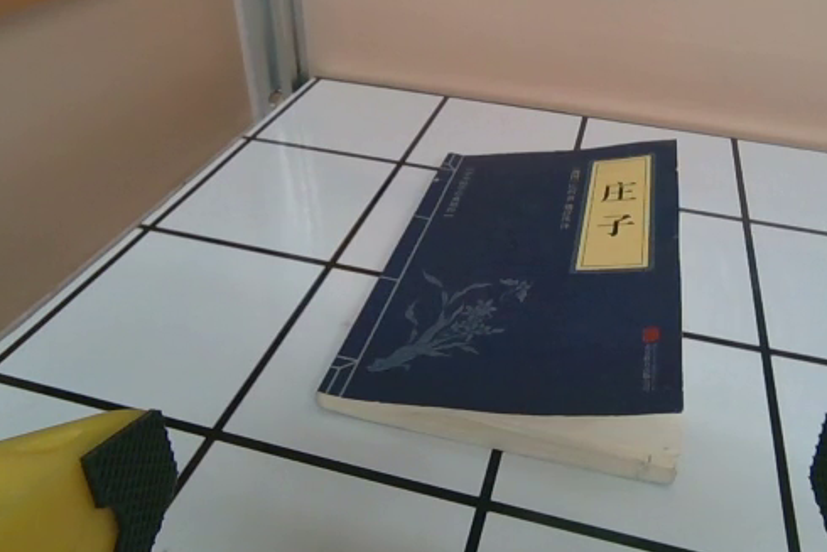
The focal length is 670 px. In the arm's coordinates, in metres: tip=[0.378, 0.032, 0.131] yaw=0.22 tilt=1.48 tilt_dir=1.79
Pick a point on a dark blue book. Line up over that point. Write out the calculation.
Dark blue book: pixel (529, 282)
Spot straight below the gripper: below the picture
Error right in the picture ≈ 0.021 m
Error up in the picture ≈ 0.160 m
Picture right, in the arm's axes = (cos(yaw), sin(yaw)) = (cos(0.22), sin(0.22)) = (0.976, 0.218)
Picture up, in the arm's axes = (-sin(yaw), cos(yaw)) = (-0.218, 0.976)
Move = error right × picture right + error up × picture up = 0.021 × (0.976, 0.218) + 0.160 × (-0.218, 0.976) = (-0.014, 0.161) m
New position = tip + move = (0.378, 0.032) + (-0.014, 0.161) = (0.364, 0.193) m
Distance to move = √((-0.014)² + 0.161²) = 0.162 m
Lined up before moving (within 0.02 m)? 0.162 ≥ 0.02, so no
